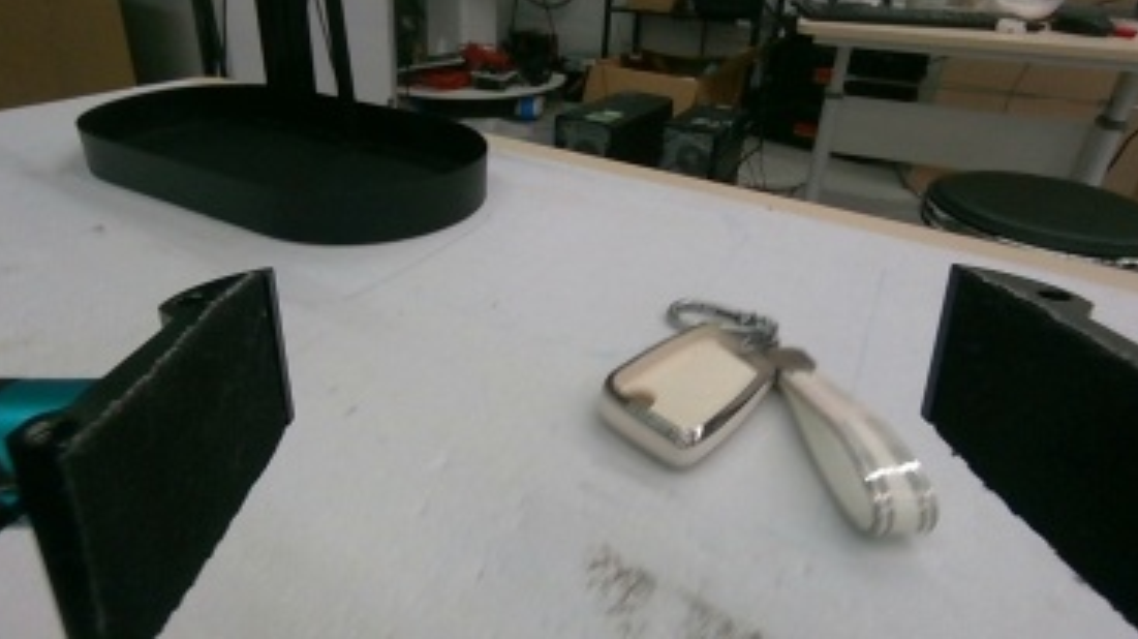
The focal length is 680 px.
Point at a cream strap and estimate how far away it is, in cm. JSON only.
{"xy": [869, 466], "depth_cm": 18.9}
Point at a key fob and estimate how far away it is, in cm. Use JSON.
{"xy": [680, 395], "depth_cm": 22.7}
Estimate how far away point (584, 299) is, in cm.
30.5
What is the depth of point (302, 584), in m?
0.17
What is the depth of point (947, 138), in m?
1.61
